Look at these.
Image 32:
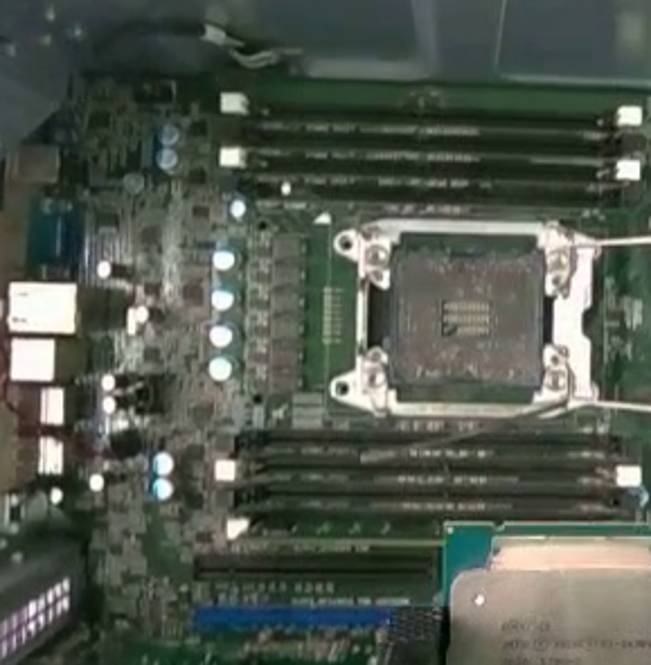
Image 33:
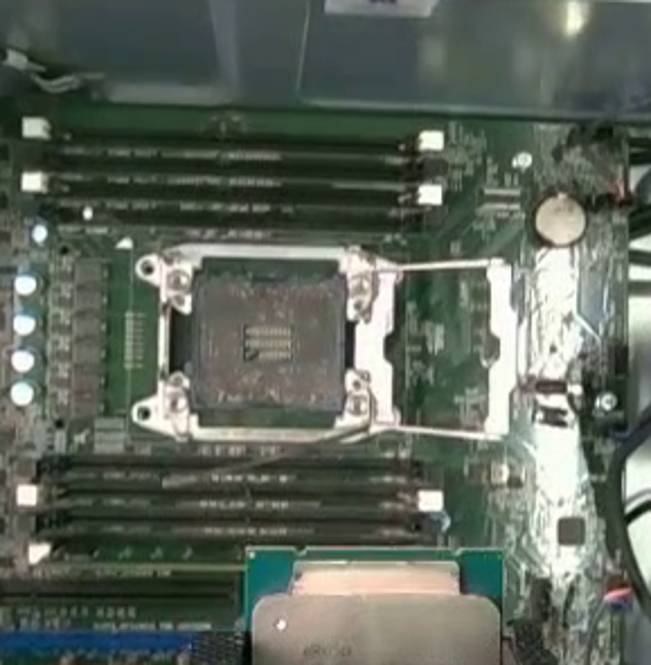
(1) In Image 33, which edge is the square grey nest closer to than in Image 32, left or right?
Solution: left
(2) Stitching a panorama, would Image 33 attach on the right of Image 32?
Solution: yes
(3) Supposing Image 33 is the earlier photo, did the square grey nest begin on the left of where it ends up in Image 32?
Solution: yes
